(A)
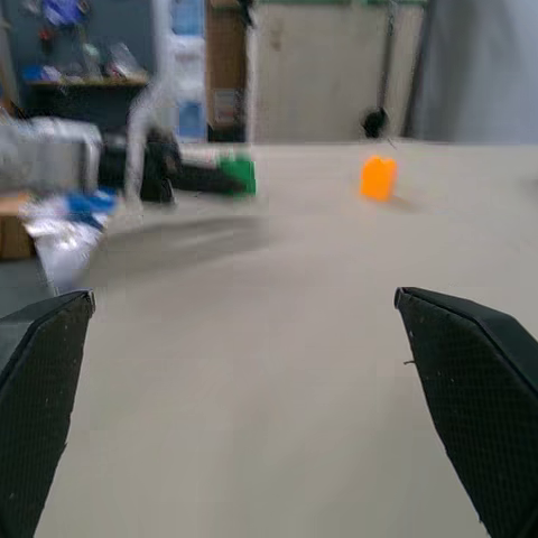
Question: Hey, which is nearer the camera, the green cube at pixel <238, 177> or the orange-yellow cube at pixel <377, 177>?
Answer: the green cube

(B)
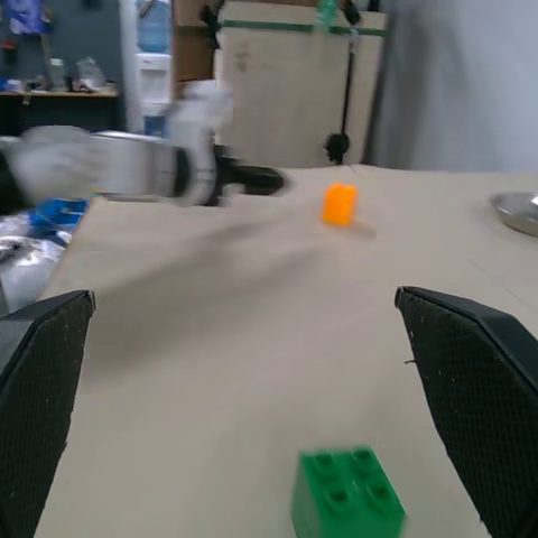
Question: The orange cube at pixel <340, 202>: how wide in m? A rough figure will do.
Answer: approx. 0.04 meters

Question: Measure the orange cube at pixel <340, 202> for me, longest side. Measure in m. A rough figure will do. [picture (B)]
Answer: approx. 0.06 meters

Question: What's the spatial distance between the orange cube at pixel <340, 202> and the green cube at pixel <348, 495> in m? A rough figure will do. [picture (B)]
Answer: approx. 0.40 meters

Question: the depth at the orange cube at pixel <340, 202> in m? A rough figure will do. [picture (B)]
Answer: approx. 0.53 meters

